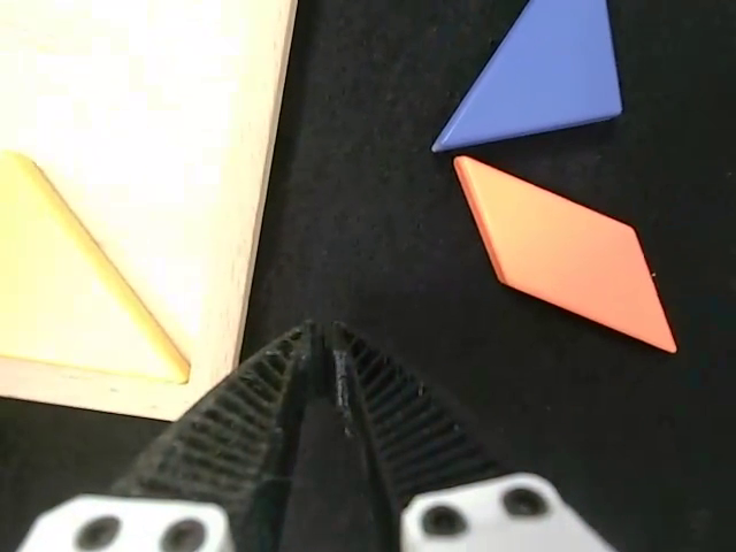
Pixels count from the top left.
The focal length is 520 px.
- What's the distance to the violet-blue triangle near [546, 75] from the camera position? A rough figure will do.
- 5in
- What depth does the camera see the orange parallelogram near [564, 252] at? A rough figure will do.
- 5in
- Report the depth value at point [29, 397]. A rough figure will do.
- 5in
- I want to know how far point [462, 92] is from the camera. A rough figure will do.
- 6in
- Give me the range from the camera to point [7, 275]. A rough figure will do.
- 5in
